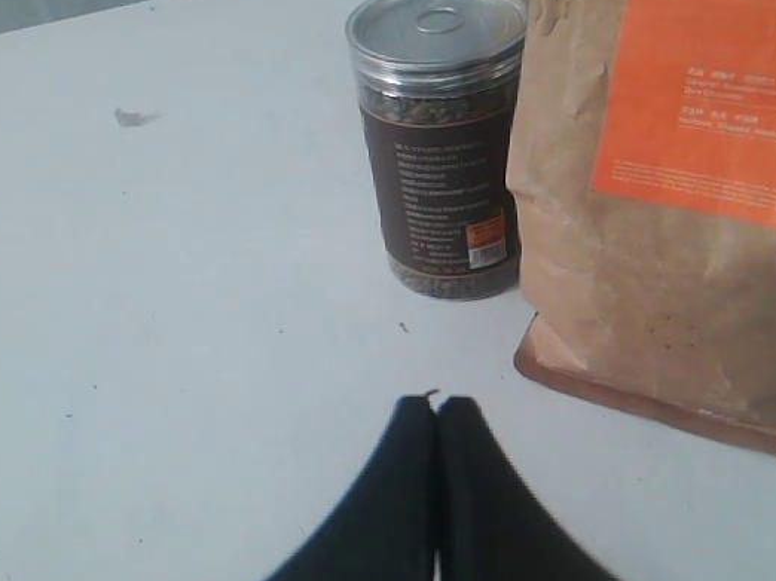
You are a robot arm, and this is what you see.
1. Placing a thin print of this photo face up on a lightbox and looking down, which side would the orange-labelled kraft pouch appear on: left or right?
Right
2. Cutting the print down the middle and keeping only the left piece, would you still have most of the orange-labelled kraft pouch?
No
